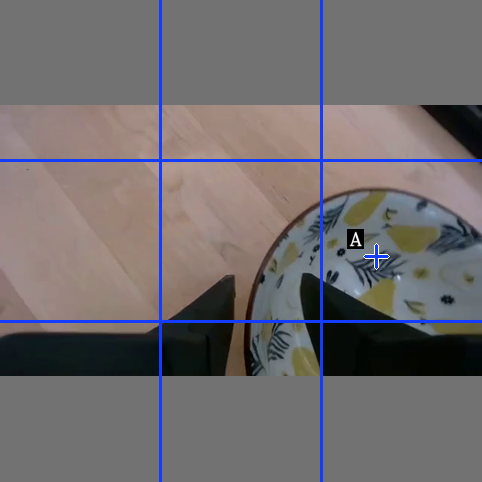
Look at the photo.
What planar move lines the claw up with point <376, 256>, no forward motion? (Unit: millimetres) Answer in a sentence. Aiming the tool tip at point <376, 256> without moving forward requires 61 millimeters right and 3 millimeters up.
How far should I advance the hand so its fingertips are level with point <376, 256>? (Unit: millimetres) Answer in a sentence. The fingertips would draw even with point <376, 256> after a forward move of 22 millimeters.
